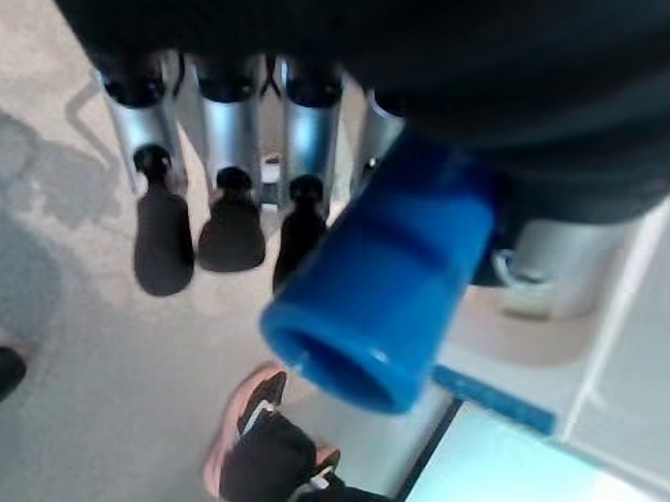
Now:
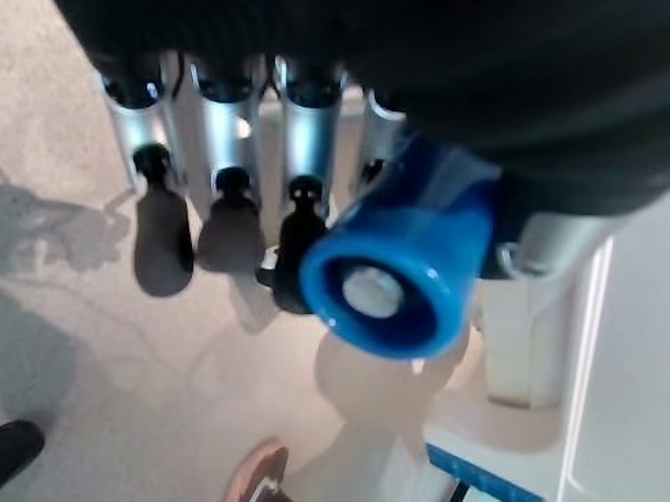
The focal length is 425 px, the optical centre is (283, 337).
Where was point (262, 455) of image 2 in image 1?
[259, 379]
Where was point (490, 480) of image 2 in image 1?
[498, 397]
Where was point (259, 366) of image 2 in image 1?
[253, 286]
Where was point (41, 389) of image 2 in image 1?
[18, 312]
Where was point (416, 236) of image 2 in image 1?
moved
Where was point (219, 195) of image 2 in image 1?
on the gripper
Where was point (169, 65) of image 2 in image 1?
on the gripper
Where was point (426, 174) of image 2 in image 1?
on the gripper
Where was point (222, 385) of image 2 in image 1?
[215, 306]
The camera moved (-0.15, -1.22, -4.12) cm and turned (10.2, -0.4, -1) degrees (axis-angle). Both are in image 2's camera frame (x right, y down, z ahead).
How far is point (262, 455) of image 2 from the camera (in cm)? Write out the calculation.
Same point in image 1: (259, 379)
Lens distortion: small
Corrected for the turn = (259, 379) rotated by (-10.2, 0.4, 1) degrees = (260, 457)
Disparity in x = 260 − 262 = -2 px, too small to triangulate
Estimated depth ≈ 87.5 cm
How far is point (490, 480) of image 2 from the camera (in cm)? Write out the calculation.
Same point in image 1: (498, 397)
Lens distortion: small
Corrected for the turn = (498, 397) rotated by (-10.2, 0.4, 1) degrees = (509, 481)
Disparity in x = 509 − 490 = 19 px
Pixels from centre = 509 − 283 = 226 px
Depth = (focal length × move right − pixels from centre × move ahead) ÷ disparity = (425 × (-0.15) − 226 × (-4.12)) ÷ 19 = (-63.75 − (-931.12)) ÷ 19 = 867.37 ÷ 19 = 45.7 cm
